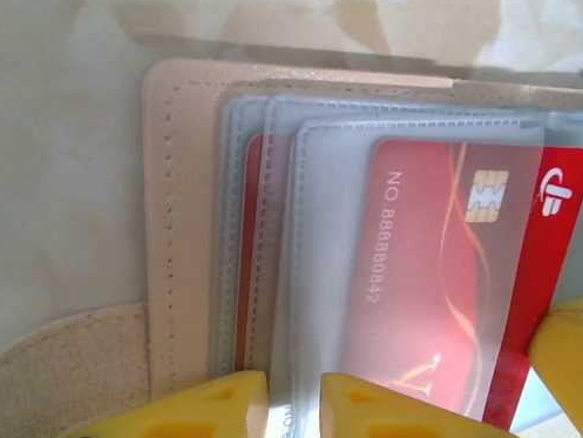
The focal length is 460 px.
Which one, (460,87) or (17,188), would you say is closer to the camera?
(17,188)

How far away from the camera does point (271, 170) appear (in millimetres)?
79

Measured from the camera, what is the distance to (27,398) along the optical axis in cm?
7.8

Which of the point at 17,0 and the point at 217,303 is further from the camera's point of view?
the point at 217,303

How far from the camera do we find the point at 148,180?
0.249 feet

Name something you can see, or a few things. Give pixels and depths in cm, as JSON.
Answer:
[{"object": "card holder", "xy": [183, 209], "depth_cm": 8.0}, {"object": "red credit card", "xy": [459, 280], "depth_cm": 10.2}]

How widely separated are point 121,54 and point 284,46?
0.027 meters

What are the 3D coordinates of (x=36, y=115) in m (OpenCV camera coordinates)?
(-0.037, -0.015, 0.066)

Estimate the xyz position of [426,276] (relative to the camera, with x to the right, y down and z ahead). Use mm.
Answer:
(29, 12, 98)

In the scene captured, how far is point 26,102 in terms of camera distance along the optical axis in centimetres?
6.5

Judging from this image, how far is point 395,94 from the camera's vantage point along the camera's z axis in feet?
0.290

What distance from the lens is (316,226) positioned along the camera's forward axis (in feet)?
0.275

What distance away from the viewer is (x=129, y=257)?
7.9 cm

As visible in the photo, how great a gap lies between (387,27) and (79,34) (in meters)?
0.053

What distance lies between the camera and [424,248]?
95mm

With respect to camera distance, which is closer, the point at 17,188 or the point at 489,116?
the point at 17,188

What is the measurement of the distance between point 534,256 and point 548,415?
0.080 metres

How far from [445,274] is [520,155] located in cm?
2.9
